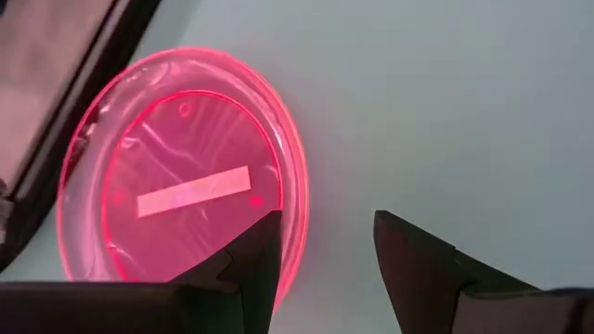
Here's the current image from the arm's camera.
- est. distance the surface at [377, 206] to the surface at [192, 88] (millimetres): 125
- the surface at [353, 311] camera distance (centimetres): 13.7
